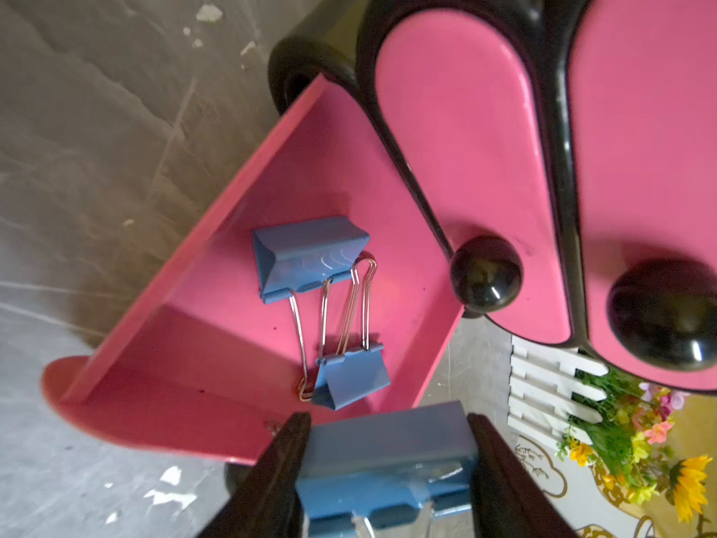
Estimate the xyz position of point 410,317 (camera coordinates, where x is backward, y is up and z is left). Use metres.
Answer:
(-0.228, -0.034, -0.040)

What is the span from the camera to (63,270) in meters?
0.11

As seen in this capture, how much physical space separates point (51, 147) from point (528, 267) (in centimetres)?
17.9

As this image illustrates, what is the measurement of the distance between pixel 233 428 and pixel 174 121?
118 millimetres

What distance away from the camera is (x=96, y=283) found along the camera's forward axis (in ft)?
0.39

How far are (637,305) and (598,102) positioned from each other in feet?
0.19

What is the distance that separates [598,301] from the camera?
115mm

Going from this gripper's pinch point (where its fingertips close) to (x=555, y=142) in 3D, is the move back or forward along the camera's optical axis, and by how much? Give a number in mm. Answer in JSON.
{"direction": "back", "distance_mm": 21}

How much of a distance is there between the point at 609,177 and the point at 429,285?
0.535 feet

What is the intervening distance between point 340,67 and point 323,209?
0.07m

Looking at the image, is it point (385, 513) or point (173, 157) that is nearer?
point (385, 513)

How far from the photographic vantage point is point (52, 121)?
10.3 cm

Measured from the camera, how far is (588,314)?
128mm

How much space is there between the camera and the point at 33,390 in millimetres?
113

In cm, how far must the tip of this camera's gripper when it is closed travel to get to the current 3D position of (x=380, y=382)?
10.3

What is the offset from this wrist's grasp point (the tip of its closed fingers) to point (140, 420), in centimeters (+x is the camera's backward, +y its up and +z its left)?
(-0.3, 0.5, 7.4)

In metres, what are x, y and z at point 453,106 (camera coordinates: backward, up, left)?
(-0.085, 0.045, -0.028)

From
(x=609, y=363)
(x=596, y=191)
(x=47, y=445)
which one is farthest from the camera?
(x=609, y=363)

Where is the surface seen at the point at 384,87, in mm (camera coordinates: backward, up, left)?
(-95, 55, -9)

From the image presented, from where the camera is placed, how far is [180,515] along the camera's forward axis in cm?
15.4

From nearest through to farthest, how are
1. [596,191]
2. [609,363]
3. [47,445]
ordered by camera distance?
[596,191] → [47,445] → [609,363]

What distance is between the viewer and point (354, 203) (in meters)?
0.17

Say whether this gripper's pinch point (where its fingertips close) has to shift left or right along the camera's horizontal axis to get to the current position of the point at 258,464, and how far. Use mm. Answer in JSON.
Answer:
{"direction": "left", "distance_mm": 32}

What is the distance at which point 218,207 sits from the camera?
0.333ft

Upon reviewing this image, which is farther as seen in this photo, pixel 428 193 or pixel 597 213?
pixel 428 193

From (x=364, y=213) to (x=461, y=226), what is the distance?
0.218 ft

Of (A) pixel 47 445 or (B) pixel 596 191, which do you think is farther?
(A) pixel 47 445
